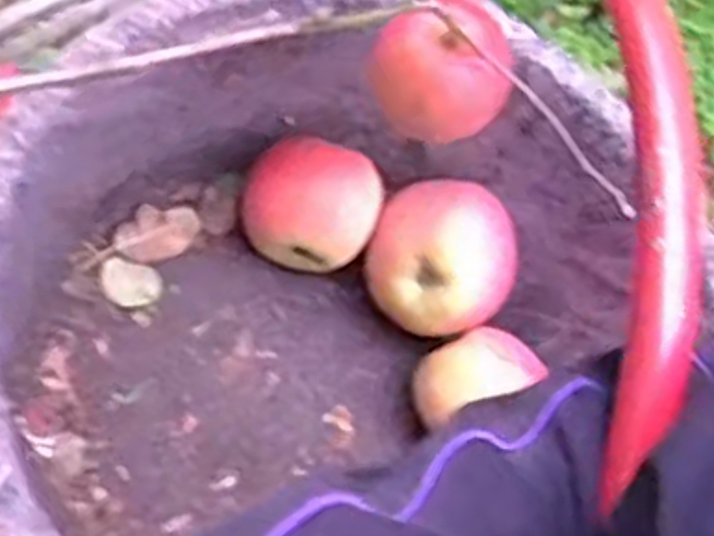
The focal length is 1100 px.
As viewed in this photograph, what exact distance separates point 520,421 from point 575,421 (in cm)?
1.7

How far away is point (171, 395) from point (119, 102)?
18.2 centimetres

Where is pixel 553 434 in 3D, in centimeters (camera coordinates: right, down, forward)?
(5.9, 5.0, 33.9)

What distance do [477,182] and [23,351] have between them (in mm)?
283

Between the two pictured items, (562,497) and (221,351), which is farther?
(221,351)

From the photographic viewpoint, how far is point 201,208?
2.217 ft

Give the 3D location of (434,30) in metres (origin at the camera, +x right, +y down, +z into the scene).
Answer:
(0.034, -0.105, 0.479)

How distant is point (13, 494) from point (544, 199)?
36.2 cm

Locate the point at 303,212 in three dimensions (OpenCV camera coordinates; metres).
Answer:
(-0.031, -0.032, 0.635)

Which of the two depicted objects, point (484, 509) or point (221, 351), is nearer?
point (484, 509)

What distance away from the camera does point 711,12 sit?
1415mm

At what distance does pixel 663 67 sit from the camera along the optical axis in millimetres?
353

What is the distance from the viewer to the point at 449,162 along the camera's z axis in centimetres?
68.6

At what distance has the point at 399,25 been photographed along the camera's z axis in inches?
19.19

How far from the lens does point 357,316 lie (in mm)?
692

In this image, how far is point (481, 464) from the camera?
32.3 cm

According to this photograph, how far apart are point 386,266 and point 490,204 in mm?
72

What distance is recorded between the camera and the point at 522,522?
1.033 ft

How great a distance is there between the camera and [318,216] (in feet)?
2.075

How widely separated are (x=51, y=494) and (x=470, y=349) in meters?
0.243
